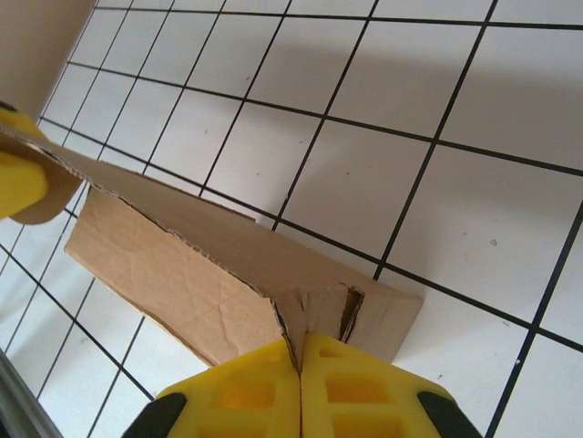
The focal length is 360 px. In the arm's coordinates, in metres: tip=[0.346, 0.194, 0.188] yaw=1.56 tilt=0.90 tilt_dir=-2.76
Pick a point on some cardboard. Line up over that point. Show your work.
Cardboard: pixel (183, 280)
Spot straight below the gripper: (413, 352)
Error right in the picture ≈ -0.072 m
Error up in the picture ≈ 0.031 m
Picture right, in the arm's axes = (cos(yaw), sin(yaw)) = (cos(1.56), sin(1.56)) = (0.011, 1.000)
Picture up, in the arm's axes = (-sin(yaw), cos(yaw)) = (-1.000, 0.011)
Move = error right × picture right + error up × picture up = -0.072 × (0.011, 1.000) + 0.031 × (-1.000, 0.011) = (-0.032, -0.072) m
Target = tip + move = (0.346, 0.194) + (-0.032, -0.072) = (0.314, 0.122) m
Length of the move = √((-0.032)² + (-0.072)²) = 0.079 m
Lined up before the move (within 0.02 m)? 0.079 ≥ 0.02, so no
